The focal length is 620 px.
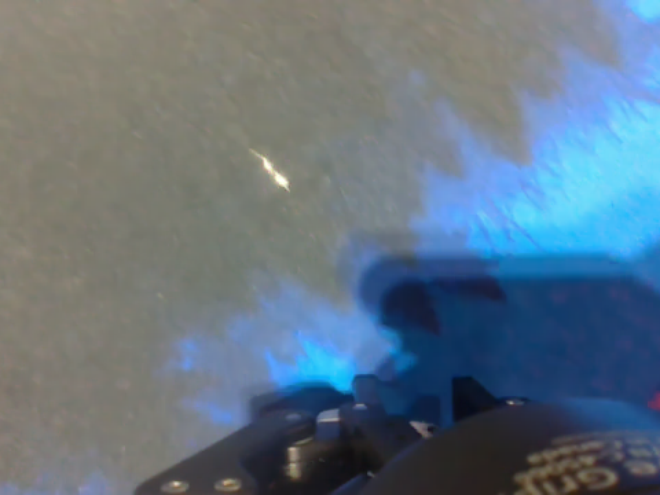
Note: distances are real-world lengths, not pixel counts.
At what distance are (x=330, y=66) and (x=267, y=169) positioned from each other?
0.043 metres

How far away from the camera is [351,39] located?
0.222 m

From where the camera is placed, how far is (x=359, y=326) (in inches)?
8.89

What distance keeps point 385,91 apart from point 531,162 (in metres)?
0.058

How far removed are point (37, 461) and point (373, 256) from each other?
0.469 ft

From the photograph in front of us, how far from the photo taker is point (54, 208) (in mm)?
221

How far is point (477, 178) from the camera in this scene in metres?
0.225

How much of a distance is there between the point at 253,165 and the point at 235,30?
1.88 inches

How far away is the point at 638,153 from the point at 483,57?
65 millimetres

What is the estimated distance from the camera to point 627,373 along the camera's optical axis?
0.229 metres

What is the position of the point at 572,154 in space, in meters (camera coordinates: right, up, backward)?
(0.086, 0.033, -0.226)

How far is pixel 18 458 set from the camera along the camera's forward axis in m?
0.224

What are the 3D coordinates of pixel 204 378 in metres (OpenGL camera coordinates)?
(-0.046, -0.048, -0.225)

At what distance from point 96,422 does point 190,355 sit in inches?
1.65

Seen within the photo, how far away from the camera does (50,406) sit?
0.733ft

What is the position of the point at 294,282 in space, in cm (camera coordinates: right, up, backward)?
(-1.3, -1.3, -22.5)

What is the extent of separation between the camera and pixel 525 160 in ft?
0.738

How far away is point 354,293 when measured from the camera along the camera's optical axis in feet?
0.739
